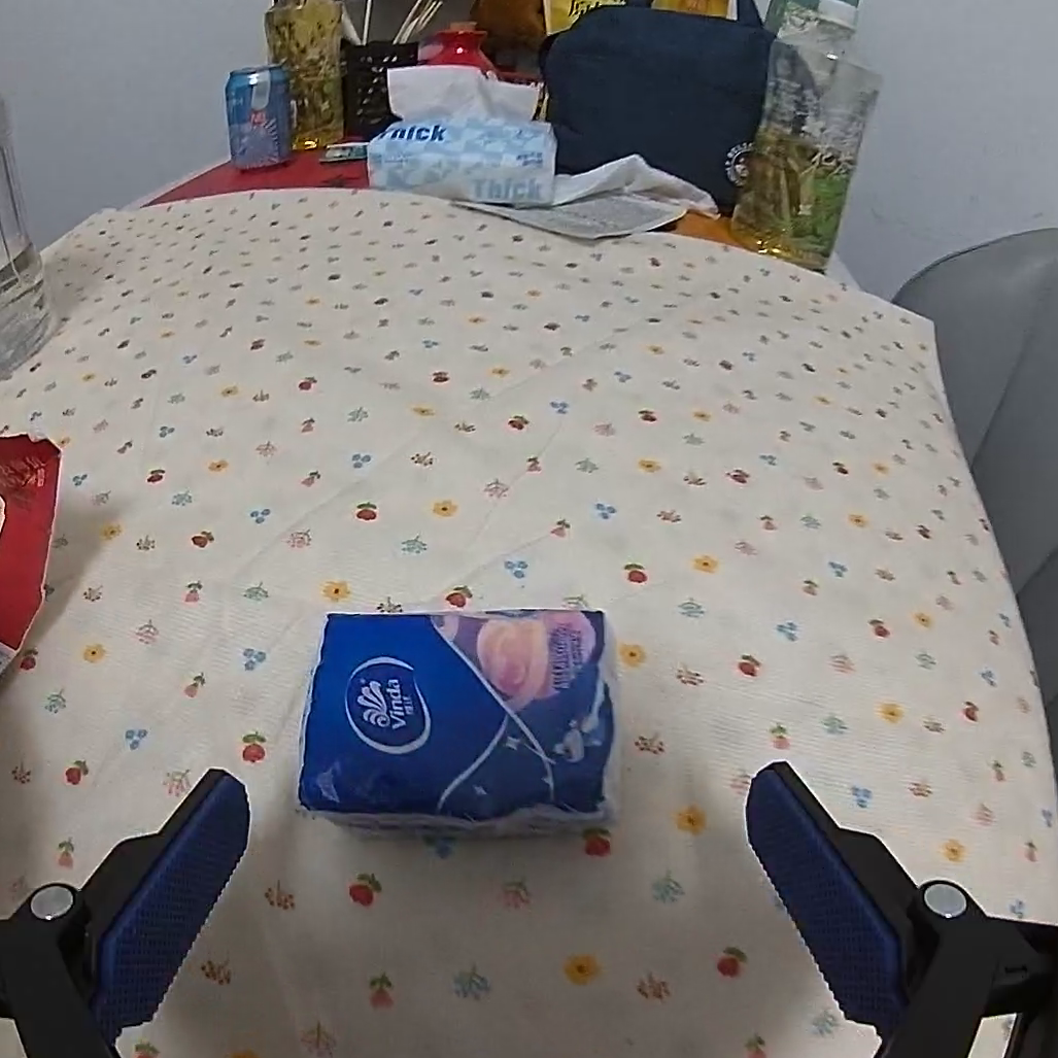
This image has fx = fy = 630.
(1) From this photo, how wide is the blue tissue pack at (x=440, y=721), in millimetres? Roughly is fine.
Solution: ~70 mm
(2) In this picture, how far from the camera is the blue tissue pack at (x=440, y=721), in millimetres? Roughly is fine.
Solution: ~142 mm
